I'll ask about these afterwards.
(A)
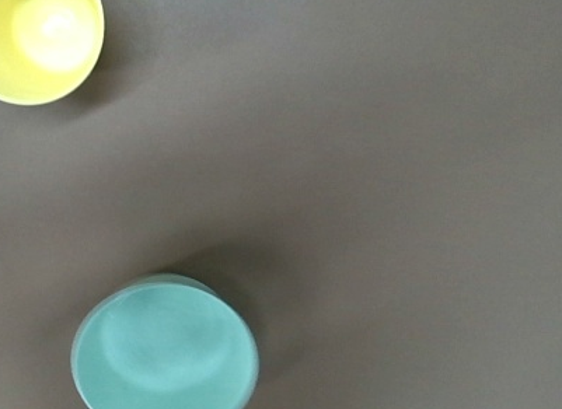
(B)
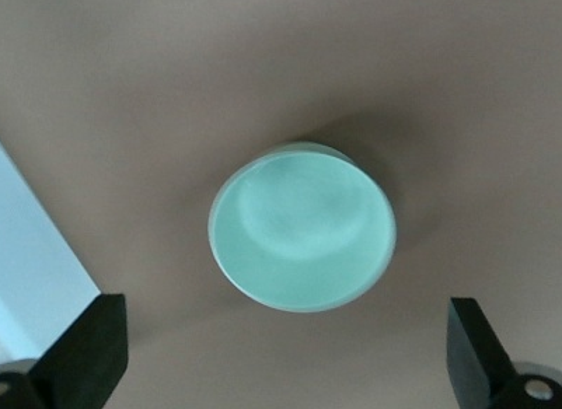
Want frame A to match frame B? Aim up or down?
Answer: down
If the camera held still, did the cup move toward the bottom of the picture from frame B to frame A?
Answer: yes
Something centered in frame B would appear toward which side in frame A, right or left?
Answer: left
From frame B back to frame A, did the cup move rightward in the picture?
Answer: no
